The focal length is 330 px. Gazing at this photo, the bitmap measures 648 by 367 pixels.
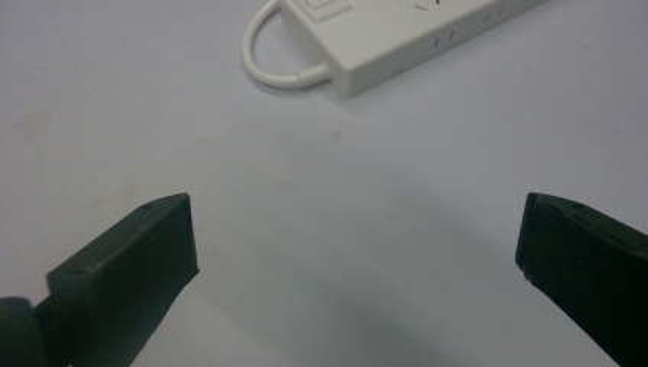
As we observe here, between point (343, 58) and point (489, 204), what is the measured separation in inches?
4.58

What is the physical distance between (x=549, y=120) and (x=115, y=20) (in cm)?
32.0

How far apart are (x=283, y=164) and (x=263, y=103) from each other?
0.048m

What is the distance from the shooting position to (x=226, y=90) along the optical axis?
221 millimetres

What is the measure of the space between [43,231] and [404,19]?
0.242 metres

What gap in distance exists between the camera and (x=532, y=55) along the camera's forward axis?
0.226 metres

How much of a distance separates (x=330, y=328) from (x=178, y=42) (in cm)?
22.3

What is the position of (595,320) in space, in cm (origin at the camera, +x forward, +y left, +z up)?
(7.1, -5.9, -3.0)

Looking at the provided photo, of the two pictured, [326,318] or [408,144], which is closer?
[326,318]

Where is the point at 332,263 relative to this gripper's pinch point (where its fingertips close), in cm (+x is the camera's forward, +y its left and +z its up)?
(5.5, 0.4, -3.4)

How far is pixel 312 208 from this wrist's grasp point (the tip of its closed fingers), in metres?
0.070

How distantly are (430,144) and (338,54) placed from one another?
7.6 centimetres

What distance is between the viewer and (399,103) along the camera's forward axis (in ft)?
0.692

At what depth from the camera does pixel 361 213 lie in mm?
178

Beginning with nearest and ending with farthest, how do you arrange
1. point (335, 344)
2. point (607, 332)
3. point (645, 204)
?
point (607, 332)
point (335, 344)
point (645, 204)

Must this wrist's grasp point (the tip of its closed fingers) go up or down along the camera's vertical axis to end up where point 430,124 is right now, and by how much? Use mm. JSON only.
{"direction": "up", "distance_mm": 42}

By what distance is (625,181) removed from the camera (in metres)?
0.182

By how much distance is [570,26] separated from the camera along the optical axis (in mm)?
237

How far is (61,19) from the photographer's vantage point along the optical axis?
26.2cm

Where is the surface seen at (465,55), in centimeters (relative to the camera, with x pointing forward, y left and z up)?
(22.7, -9.8, 8.7)

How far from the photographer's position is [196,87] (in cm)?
22.3

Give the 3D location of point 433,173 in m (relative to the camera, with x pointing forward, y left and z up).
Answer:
(0.188, -0.062, 0.005)

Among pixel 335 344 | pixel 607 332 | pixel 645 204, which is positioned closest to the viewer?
pixel 607 332

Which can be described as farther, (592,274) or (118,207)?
(118,207)

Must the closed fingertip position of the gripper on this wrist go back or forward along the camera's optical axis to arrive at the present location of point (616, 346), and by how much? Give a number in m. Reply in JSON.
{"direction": "back", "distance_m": 0.045}

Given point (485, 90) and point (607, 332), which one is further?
point (485, 90)

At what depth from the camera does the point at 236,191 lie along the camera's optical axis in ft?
0.612
